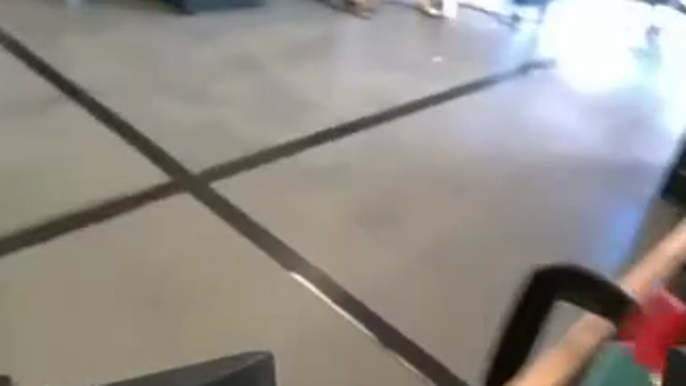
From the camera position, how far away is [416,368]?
1.595 meters

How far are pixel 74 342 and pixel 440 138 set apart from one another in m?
1.565

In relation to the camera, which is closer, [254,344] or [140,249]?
[254,344]

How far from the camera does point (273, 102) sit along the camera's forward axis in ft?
8.728

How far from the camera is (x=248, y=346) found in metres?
1.578

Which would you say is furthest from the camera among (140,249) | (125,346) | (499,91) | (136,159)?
(499,91)

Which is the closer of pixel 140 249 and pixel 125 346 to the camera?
pixel 125 346

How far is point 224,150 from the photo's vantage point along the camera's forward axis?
230.6 cm

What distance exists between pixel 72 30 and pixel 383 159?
1396 millimetres

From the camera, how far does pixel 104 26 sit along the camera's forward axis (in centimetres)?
296.7

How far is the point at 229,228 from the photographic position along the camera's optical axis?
1.947 metres

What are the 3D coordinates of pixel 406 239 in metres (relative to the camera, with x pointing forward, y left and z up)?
(2.046, -0.193, -0.142)

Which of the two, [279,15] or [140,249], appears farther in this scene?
[279,15]

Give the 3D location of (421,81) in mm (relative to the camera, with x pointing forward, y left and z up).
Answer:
(3058, -350, 486)

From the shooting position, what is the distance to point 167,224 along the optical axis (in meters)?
1.923

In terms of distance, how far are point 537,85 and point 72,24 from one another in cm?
204.2

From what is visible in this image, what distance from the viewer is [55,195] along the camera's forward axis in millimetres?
1957

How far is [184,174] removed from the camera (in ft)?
7.062

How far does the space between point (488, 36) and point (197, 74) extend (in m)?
1.679

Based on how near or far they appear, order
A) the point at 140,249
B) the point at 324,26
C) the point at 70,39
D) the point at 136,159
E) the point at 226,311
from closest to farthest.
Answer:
the point at 226,311 → the point at 140,249 → the point at 136,159 → the point at 70,39 → the point at 324,26

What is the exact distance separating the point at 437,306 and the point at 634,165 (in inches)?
54.13

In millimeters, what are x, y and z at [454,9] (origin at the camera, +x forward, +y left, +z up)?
(3957, -643, 1034)

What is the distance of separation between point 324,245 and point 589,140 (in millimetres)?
1457
